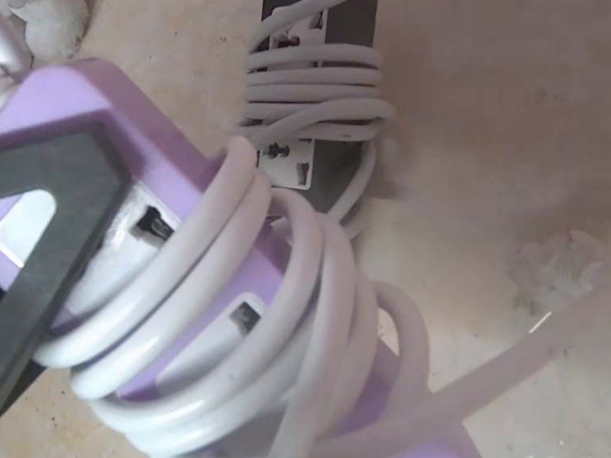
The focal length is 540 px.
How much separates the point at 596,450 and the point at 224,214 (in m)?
0.21

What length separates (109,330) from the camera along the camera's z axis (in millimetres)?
108

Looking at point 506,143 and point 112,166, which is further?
point 506,143

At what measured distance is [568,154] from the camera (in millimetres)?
266

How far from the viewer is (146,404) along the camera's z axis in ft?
0.38

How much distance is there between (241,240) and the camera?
10.8 centimetres

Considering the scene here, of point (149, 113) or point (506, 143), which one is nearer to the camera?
point (149, 113)

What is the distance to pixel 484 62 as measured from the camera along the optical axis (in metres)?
0.29

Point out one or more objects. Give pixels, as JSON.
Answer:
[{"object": "white cord", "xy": [245, 338]}]

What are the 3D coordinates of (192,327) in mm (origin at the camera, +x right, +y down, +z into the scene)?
(-25, 20, 114)

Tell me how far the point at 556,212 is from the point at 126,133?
8.51 inches

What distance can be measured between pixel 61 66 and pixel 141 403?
0.07 m

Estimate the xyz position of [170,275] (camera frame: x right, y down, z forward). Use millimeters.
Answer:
(-28, 9, 105)

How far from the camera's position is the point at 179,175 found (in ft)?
0.35

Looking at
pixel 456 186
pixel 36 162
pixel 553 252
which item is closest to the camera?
pixel 36 162

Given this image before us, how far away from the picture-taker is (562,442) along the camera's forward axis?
249 mm

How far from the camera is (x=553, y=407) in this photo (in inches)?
9.94

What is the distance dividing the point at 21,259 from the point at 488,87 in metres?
0.24
